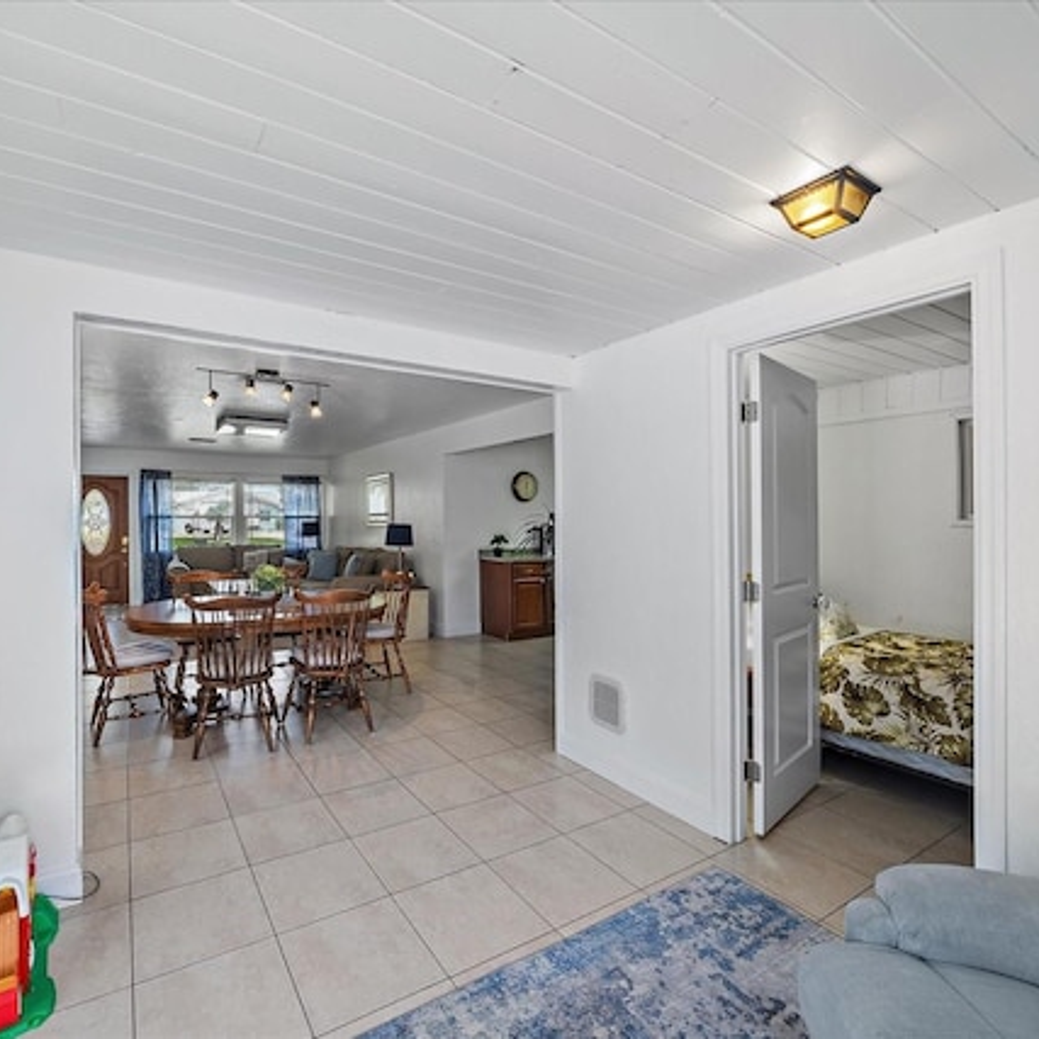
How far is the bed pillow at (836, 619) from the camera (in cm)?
361.5
